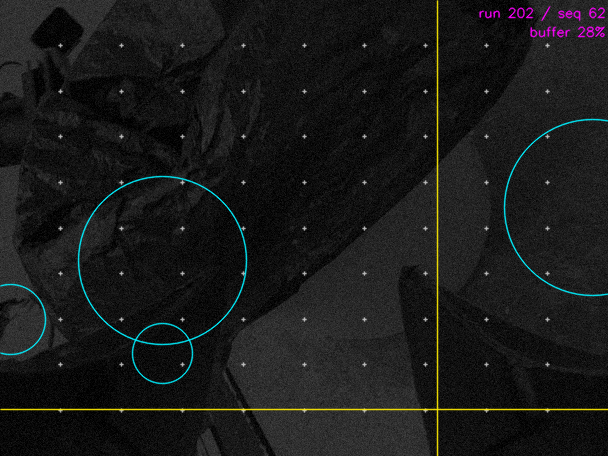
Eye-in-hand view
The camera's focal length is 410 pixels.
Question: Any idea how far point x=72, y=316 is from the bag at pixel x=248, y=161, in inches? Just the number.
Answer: 4.0

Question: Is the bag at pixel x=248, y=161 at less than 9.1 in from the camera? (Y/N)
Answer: Y

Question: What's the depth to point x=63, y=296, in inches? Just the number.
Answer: 6.5

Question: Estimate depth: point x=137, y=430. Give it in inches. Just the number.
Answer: 3.1

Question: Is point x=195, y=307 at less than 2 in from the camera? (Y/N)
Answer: N

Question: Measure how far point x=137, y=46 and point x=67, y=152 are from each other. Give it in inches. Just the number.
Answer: 3.4

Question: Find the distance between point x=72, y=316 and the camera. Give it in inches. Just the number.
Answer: 6.6

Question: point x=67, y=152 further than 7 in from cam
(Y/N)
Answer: Y

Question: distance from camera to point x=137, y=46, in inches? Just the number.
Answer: 10.8

